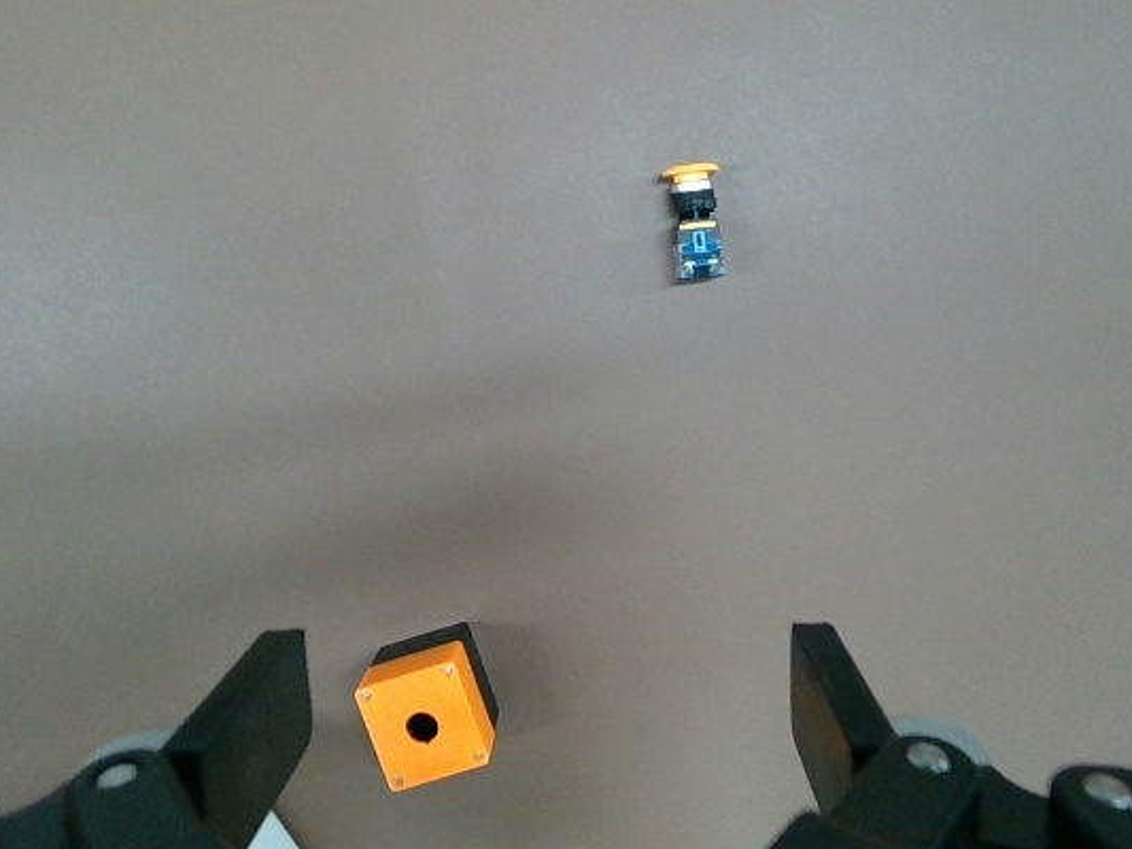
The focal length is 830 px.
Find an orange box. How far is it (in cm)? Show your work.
Position in the image: (425, 701)
Edges: (405, 642), (450, 775)
Span in pixels = sqrt((450 - 405)**2 + (775 - 642)**2) = 140 px
Real span ~ 9.5 cm
Distance from the camera = focal length * real span / span in pixels = 830 * 9.5 / 140 = 56.3 cm
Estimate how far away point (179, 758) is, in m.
0.11
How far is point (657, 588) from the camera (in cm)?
60.8
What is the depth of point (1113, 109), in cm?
57.2
